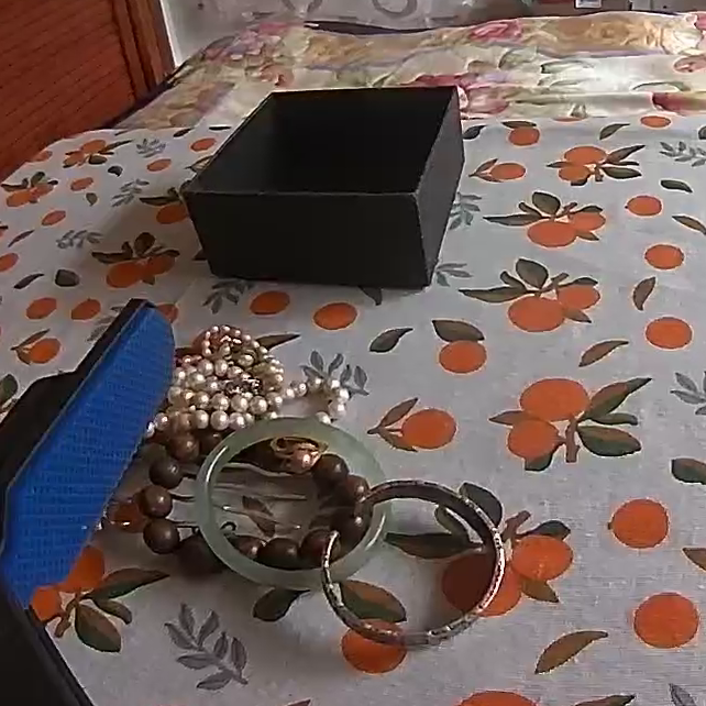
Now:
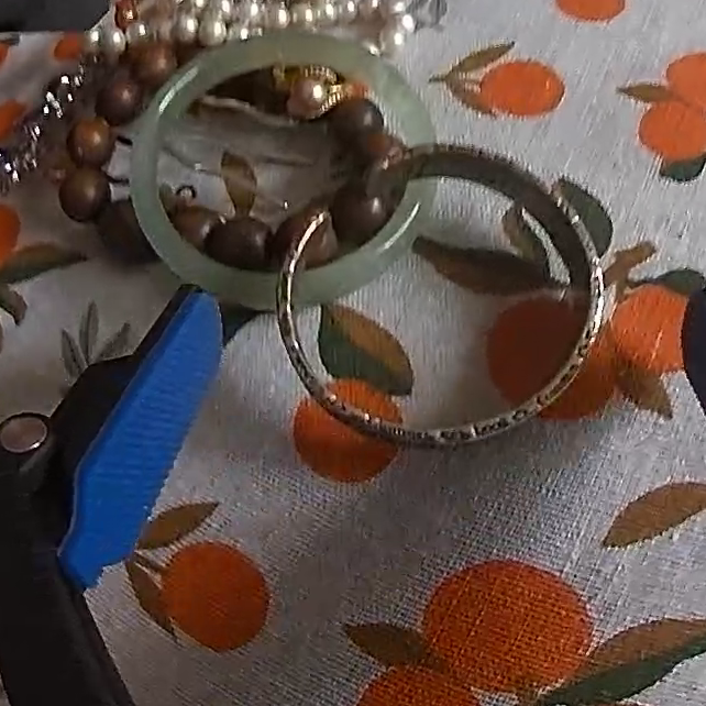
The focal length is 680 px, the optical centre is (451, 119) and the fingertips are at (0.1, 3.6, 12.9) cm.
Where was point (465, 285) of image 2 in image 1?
[422, 556]
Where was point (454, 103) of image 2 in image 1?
[388, 447]
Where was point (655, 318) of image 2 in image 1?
[537, 552]
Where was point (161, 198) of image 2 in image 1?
[223, 534]
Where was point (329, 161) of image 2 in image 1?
[316, 495]
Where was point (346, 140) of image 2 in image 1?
[327, 483]
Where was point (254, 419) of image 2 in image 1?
[317, 649]
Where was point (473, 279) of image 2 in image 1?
[425, 552]
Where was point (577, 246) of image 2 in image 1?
[482, 523]
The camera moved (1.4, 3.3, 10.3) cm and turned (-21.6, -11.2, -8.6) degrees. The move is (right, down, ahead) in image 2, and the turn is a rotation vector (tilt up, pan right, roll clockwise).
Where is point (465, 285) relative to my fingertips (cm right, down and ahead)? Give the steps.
Same point in image 1: (422, 556)
Lens distortion: too large to triangulate
Depth ≈ 13.8 cm
Right of the camera = (x - centre x) × depth / focal length = (465 - 451) × 13.8 / 680 = 0.3 cm
Down from the camera = (y - centre y) × depth / focal length = (285 - 119) × 13.8 / 680 = 3.4 cm
From the fingertips = (right, down, depth) - fingertips = (0.3, 3.4, 13.8) - (0.1, 3.6, 12.9) = (0.2, -0.2, 0.9) cm
Between the fingers? maybe
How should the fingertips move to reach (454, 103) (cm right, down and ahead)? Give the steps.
Same point in image 1: (388, 447)
Lens distortion: too large to triangulate
Depth ≈ 17.6 cm
Right of the camera = (x - centre x) × depth / focal length = (454 - 451) × 17.6 / 680 = 0.1 cm
Down from the camera = (y - centre y) × depth / focal length = (103 - 119) × 17.6 / 680 = -0.4 cm
From the fingertips = (right, down, depth) - fingertips = (0.1, -0.4, 17.6) - (0.1, 3.6, 12.9) = (0.0, -4.0, 4.7) cm
Between the fingers? no
